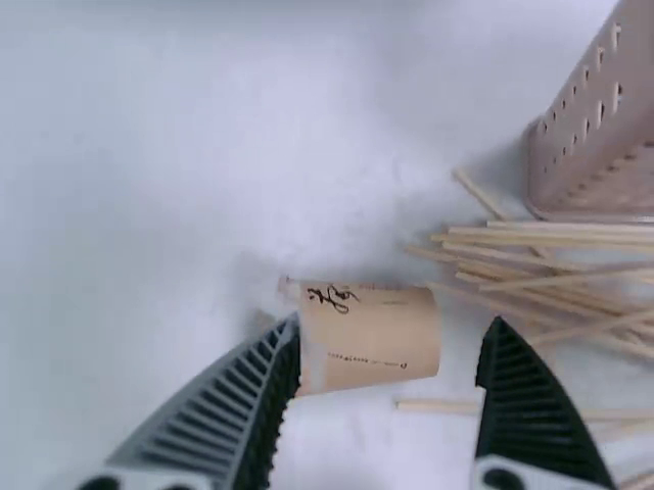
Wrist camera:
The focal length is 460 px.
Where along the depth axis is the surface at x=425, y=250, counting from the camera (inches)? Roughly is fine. around 12 in
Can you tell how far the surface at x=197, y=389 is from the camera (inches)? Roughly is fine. around 4 in
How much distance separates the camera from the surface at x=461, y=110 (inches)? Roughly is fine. around 12 in
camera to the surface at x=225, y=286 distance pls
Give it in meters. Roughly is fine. around 0.32 m
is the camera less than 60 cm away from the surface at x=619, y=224 yes
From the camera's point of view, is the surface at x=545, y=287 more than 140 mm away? yes
